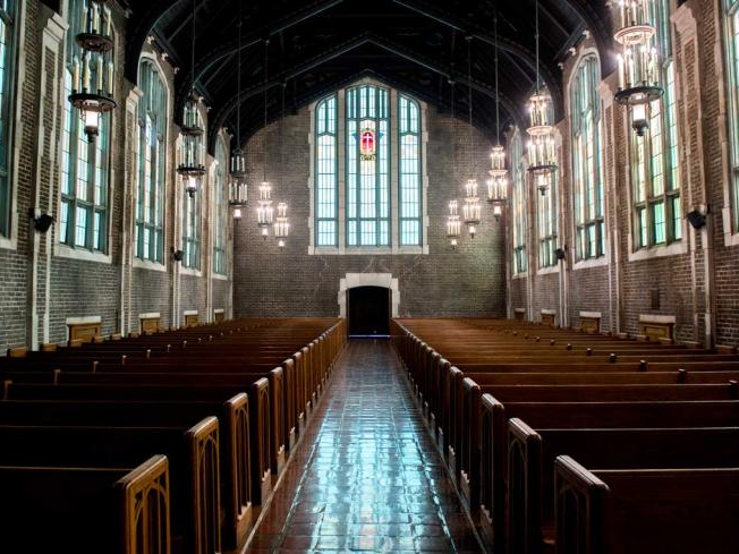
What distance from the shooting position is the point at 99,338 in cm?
1058

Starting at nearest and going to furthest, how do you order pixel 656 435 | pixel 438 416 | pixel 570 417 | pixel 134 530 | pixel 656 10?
pixel 134 530 → pixel 656 435 → pixel 570 417 → pixel 438 416 → pixel 656 10

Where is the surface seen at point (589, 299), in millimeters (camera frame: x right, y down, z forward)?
(5026, 517, 13508)

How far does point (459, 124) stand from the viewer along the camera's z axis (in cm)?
2213

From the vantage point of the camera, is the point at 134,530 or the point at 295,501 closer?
the point at 134,530

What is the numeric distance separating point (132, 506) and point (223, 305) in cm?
1917

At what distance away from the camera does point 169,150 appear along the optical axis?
14.9 meters

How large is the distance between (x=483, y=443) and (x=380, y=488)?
3.87 ft

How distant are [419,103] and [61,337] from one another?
1623 cm

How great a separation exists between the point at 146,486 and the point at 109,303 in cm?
1034

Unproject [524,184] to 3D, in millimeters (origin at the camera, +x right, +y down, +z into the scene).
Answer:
(5119, -3081, 19545)

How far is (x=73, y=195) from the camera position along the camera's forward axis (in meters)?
10.4

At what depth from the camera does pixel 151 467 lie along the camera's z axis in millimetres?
2103

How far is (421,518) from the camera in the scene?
12.7 ft

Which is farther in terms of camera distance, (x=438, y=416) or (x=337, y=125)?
(x=337, y=125)

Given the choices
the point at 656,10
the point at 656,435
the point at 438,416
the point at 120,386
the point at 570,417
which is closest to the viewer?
the point at 656,435

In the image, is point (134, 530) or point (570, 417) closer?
point (134, 530)

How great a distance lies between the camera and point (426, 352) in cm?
744

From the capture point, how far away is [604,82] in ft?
40.1

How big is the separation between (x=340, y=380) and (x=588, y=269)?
259 inches

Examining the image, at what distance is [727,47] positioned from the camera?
27.3ft

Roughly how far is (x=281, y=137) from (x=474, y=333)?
13.7 m

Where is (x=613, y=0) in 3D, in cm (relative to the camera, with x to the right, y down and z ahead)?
(260, -295, 632)
